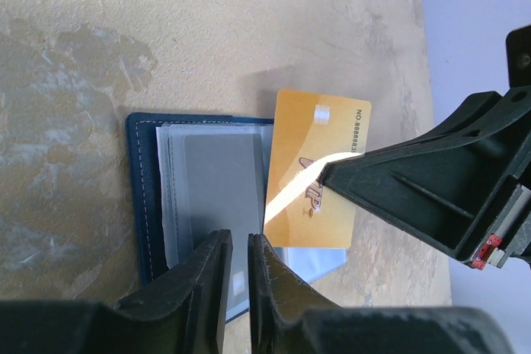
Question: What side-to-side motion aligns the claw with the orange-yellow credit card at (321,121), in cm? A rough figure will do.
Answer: Right by 4 cm.

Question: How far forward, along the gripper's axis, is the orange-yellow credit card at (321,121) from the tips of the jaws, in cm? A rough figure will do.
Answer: Roughly 6 cm.

